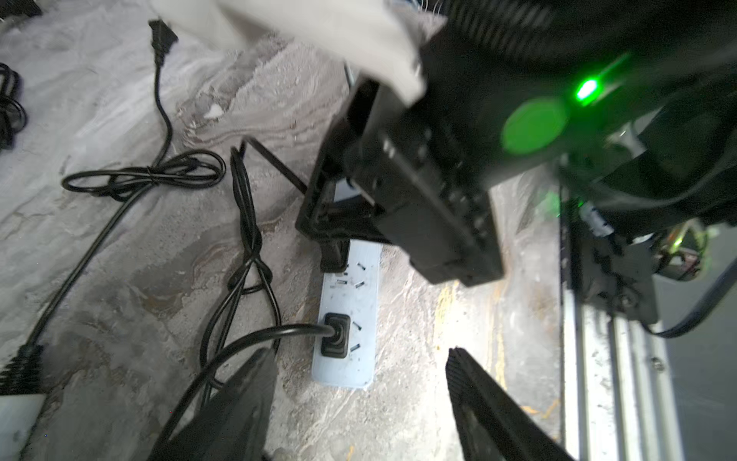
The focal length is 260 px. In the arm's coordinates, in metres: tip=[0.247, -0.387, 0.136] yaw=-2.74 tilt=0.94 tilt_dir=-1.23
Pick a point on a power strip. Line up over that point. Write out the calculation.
Power strip: pixel (347, 372)
Spot straight below the gripper: (352, 359)
Error right in the image ≈ -0.004 m
Error up in the image ≈ -0.006 m
Image right, in the arm's axes = (cos(yaw), sin(yaw)) = (cos(-2.74), sin(-2.74)) = (-0.920, -0.391)
Image up, in the arm's axes = (-sin(yaw), cos(yaw)) = (0.391, -0.920)
Move = error right * image right + error up * image up = -0.004 * (-0.920, -0.391) + (-0.006) * (0.391, -0.920) = (0.001, 0.007) m
Goal = tip + move = (0.247, -0.387) + (0.001, 0.007) = (0.248, -0.380) m
Distance to move = sqrt(0.001^2 + 0.007^2) = 0.007 m
Lined up before moving (within 0.02 m)? 0.007 < 0.02, so yes
